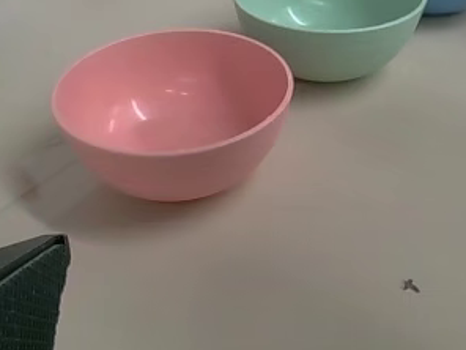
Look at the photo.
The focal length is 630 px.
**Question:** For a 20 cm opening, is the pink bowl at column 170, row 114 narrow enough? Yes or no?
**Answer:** Yes

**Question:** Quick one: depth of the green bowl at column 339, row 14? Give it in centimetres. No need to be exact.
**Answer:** 49 cm

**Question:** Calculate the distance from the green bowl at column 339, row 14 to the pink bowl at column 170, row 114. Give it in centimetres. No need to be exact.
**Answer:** 18 cm

